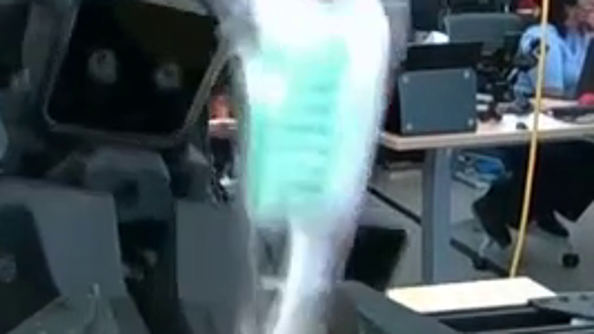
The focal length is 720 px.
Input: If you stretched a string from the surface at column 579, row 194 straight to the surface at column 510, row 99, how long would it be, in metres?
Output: roughly 0.557 m
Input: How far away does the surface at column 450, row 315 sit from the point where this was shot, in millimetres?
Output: 717 mm or so.
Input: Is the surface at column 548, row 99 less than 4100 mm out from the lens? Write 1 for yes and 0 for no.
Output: 1
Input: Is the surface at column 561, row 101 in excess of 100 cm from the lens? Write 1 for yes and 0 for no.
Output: 1
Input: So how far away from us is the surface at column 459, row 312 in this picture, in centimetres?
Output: That's 72.4 cm.
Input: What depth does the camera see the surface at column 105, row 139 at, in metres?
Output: Looks like 0.196 m.
